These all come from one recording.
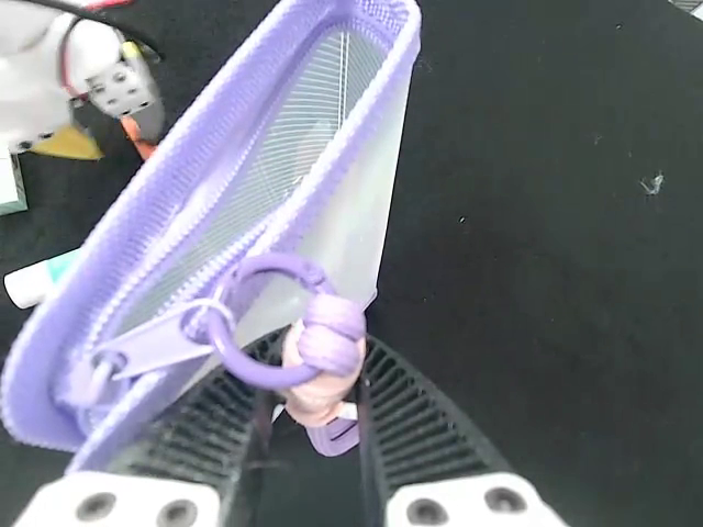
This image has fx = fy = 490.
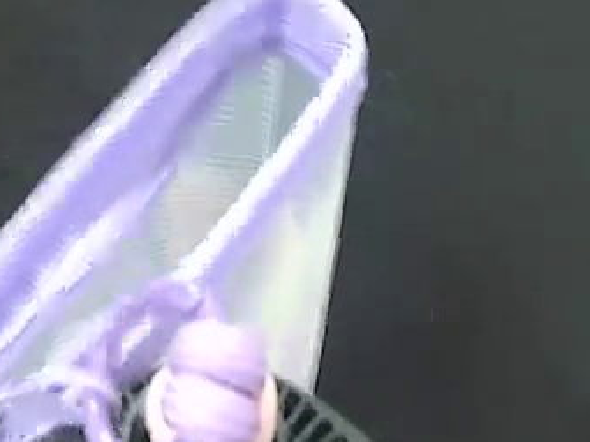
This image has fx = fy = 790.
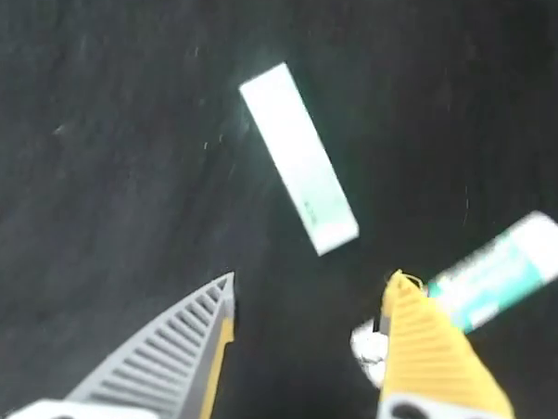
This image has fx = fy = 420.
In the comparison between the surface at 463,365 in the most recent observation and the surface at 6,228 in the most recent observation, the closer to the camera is the surface at 463,365 in the most recent observation.
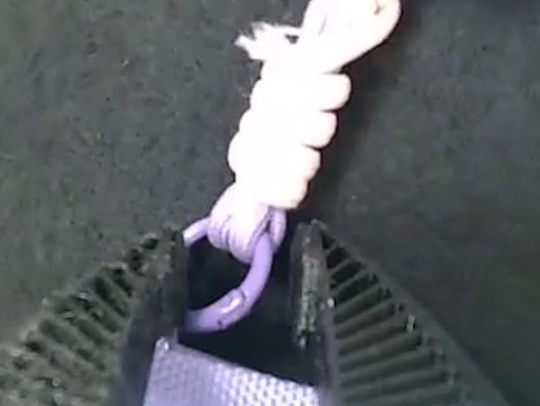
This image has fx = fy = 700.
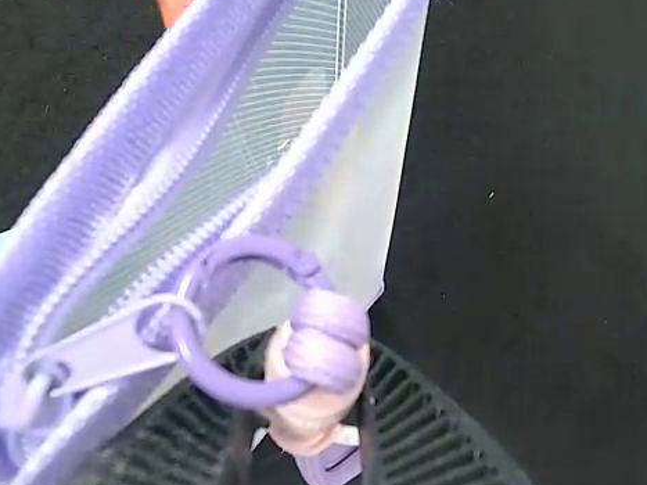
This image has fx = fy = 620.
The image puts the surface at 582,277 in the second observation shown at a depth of 40 cm.
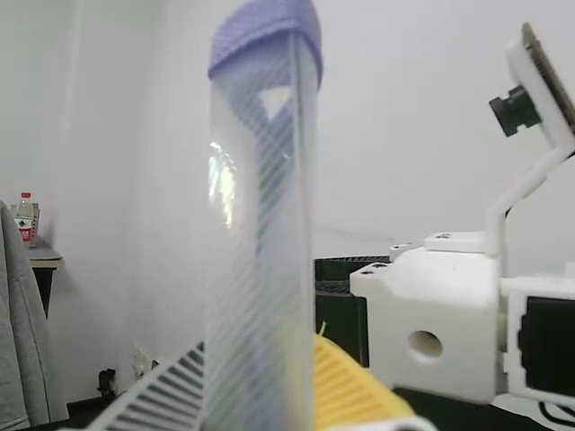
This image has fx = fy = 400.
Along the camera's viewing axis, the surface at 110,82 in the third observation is 16 cm out.
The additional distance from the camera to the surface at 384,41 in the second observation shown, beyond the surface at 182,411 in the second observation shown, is 31 cm.
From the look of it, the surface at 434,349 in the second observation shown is 37 cm from the camera.
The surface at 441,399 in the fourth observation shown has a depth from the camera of 10 cm.
